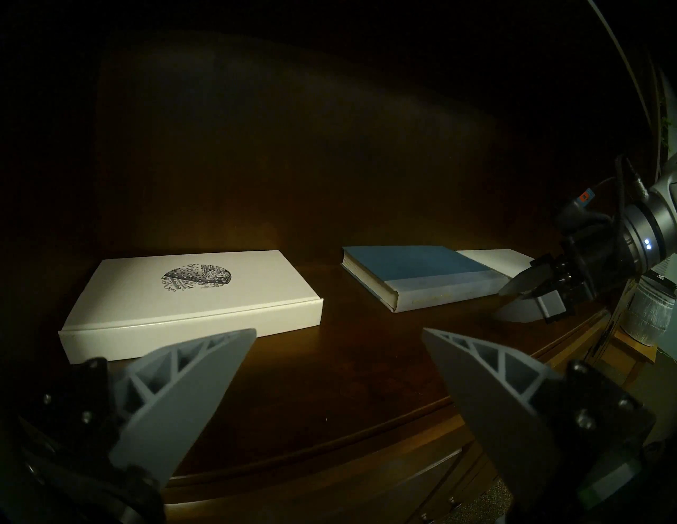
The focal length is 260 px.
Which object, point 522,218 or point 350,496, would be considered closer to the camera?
point 350,496

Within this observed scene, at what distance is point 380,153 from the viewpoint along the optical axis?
1.321 ft

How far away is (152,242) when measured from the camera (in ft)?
1.035

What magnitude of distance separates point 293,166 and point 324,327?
227 mm

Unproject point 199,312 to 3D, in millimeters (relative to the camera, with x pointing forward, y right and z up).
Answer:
(218, -122, -44)

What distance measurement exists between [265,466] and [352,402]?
0.255 ft

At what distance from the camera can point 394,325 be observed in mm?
299

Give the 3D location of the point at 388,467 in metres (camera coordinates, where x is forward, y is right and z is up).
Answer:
(0.166, 0.036, -0.146)

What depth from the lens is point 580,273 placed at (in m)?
0.224

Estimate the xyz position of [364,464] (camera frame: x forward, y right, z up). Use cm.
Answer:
(15.6, 1.8, -13.4)

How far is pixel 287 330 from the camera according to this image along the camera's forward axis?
0.262 metres

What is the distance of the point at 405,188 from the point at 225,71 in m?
0.327

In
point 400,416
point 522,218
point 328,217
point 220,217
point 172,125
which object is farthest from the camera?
point 522,218

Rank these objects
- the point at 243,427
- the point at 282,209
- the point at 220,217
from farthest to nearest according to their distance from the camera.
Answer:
the point at 282,209
the point at 220,217
the point at 243,427

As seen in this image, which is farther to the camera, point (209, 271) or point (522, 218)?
point (522, 218)

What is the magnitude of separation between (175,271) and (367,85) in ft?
1.185

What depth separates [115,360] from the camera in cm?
18.5

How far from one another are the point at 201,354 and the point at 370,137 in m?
0.392

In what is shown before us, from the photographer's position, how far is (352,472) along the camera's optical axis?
15.1 cm

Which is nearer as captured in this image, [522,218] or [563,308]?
[563,308]

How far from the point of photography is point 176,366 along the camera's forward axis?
0.239 ft

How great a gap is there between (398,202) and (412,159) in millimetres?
77

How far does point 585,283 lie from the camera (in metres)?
0.215
